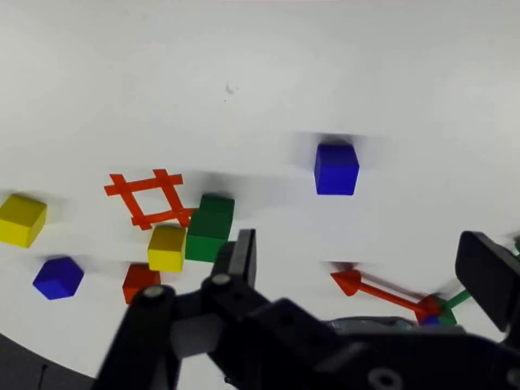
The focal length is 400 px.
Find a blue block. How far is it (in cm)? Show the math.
Position in the image: (61, 274)
Edges: (44, 264), (74, 293)
Span in the image = √((74 − 44)² + (293 − 264)²) = 42 px
True span ≈ 6.8 cm
Distance = focal length × true span ÷ span in the image = 400 × 6.8 ÷ 42 = 64.8 cm
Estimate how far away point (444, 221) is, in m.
0.613
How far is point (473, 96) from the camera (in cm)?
47.5
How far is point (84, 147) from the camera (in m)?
0.511
